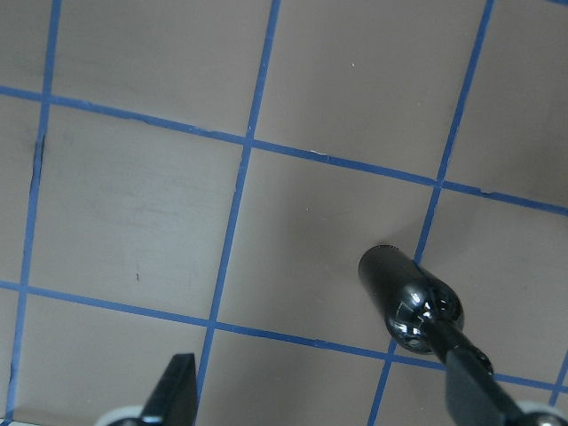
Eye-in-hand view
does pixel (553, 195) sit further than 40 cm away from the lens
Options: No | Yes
Yes
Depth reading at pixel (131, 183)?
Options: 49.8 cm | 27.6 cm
49.8 cm
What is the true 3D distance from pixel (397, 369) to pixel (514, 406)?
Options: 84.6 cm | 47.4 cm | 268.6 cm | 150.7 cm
47.4 cm
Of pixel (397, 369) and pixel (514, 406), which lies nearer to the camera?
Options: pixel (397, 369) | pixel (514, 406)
pixel (514, 406)
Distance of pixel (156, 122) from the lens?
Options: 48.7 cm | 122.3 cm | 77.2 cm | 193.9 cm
48.7 cm
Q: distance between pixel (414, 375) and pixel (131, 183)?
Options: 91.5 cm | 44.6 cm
44.6 cm
